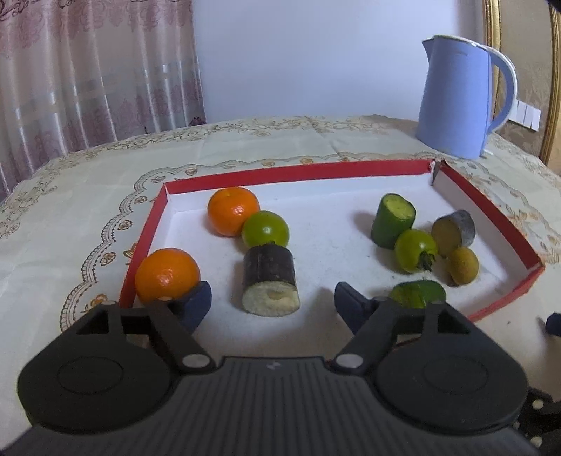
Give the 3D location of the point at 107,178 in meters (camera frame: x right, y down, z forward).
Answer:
(-0.260, -0.069, 0.343)

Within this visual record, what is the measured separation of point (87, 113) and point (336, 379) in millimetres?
988

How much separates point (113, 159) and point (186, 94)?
84.9cm

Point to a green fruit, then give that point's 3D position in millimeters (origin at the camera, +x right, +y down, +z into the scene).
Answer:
[419,294], at (85, 42, 133)

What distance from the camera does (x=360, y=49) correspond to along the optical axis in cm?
81.9

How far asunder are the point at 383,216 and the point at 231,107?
110.6 cm

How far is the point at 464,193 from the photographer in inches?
9.09

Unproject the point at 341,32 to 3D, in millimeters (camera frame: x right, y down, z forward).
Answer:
(259, -739, 795)

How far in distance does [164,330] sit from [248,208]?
14.3 cm

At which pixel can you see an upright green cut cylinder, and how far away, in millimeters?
[392, 220], 188 millimeters

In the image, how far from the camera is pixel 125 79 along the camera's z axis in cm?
72.2

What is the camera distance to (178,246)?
212 millimetres

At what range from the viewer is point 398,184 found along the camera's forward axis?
0.272 meters

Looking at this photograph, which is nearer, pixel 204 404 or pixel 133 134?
pixel 204 404

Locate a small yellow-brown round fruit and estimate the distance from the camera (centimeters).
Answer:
(463, 265), 15.5 centimeters

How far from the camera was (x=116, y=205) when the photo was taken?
0.912ft

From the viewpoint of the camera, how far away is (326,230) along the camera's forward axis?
0.223 meters

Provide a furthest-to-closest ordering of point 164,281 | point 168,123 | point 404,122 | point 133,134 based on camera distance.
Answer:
point 168,123
point 133,134
point 404,122
point 164,281

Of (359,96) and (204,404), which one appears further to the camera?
(359,96)

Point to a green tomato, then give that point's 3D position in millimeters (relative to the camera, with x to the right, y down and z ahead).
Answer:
(265, 229), at (-6, 4, 182)

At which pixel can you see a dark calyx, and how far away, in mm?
(425, 261), 161 mm

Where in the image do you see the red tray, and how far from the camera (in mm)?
(498,221), 185 mm

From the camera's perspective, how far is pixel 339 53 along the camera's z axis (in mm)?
854
